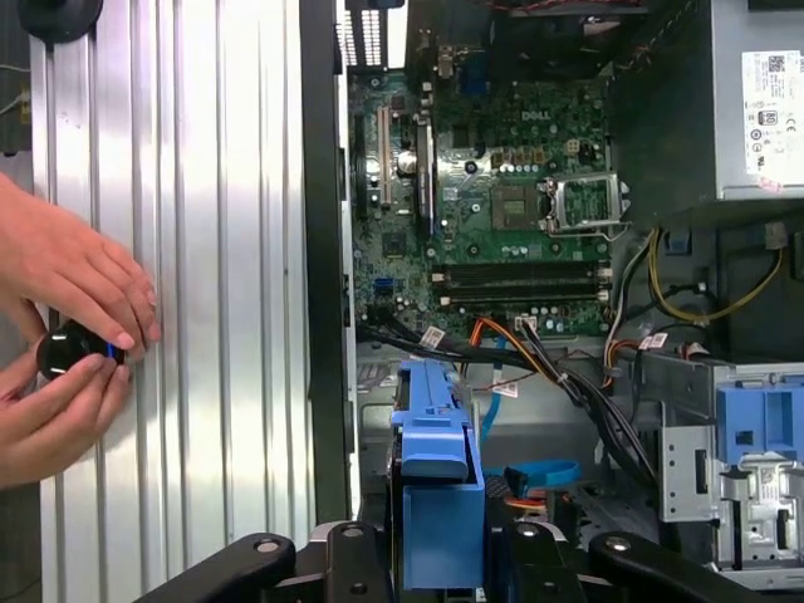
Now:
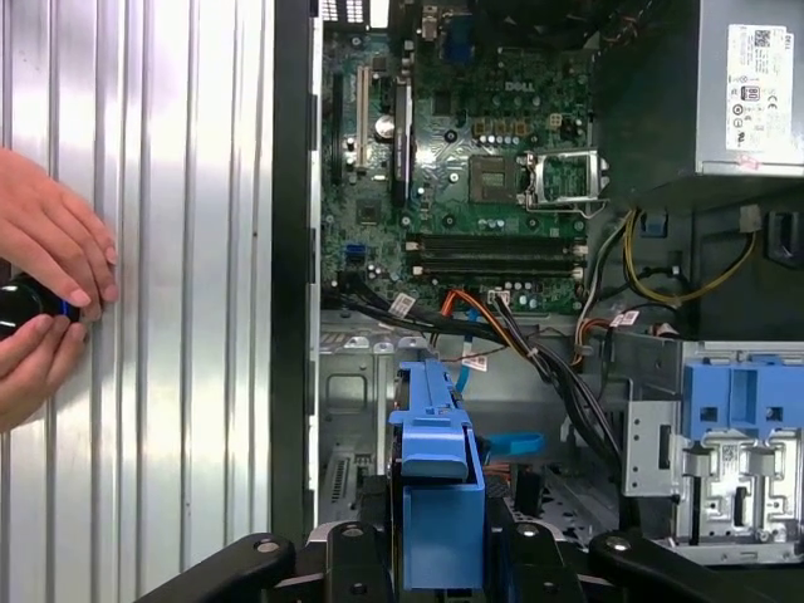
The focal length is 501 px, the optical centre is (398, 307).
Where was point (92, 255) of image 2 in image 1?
[134, 299]
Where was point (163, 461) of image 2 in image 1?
[207, 494]
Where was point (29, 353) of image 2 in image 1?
[81, 390]
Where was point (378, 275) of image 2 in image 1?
[407, 307]
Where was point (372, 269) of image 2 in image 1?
[400, 301]
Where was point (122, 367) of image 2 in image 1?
[165, 403]
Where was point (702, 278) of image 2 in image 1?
[730, 294]
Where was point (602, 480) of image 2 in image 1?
[639, 503]
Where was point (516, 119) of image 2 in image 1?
[534, 147]
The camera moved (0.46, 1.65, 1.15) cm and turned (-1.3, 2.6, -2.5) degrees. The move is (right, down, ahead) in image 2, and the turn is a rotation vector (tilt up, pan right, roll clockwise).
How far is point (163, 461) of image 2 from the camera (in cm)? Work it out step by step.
Same point in image 1: (207, 494)
Lens distortion: small
Without the rotation = (207, 494) rotated by (1.3, -2.6, 2.5) degrees = (174, 475)
Shift in y = 475 - 461 = 14 px
Pixels from centre = 475 - 307 = 168 px
Depth = (focal length * move down - pixels from centre * move ahead) / shift = (501 * 1.65 - 168 * 1.15) / 14 = (826.65 - 193.2) / 14 = 633.45 / 14 = 45.2 cm
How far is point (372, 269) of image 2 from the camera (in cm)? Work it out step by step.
Same point in image 1: (400, 301)
Lens distortion: small
Without the rotation = (400, 301) rotated by (1.3, -2.6, 2.5) degrees = (378, 289)
Shift in y = 289 - 269 = 20 px
Pixels from centre = 289 - 307 = -18 px
Depth = (focal length * move down - pixels from centre * move ahead) / shift = (501 * 1.65 - (-18) * 1.15) / 20 = (826.65 - (-20.7)) / 20 = 847.35 / 20 = 42.4 cm
